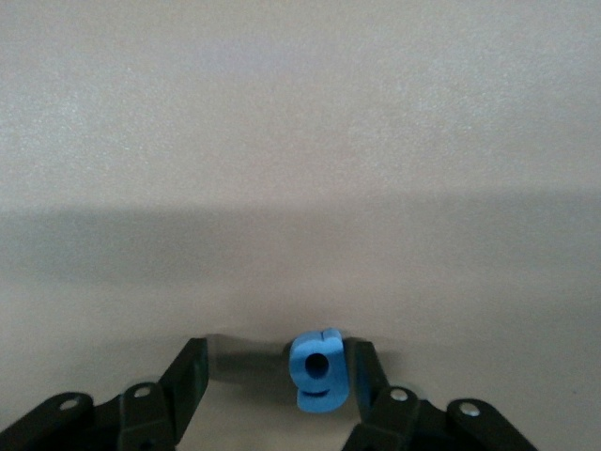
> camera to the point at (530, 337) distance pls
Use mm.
Approximately 154 millimeters.
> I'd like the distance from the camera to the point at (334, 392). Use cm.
Approximately 15.1 centimeters.
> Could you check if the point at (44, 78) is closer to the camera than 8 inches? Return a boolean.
True
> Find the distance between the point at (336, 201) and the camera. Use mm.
Approximately 146 millimeters.
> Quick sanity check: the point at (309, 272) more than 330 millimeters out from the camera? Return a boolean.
False
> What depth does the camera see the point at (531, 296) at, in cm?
Approximately 15.2 centimeters.
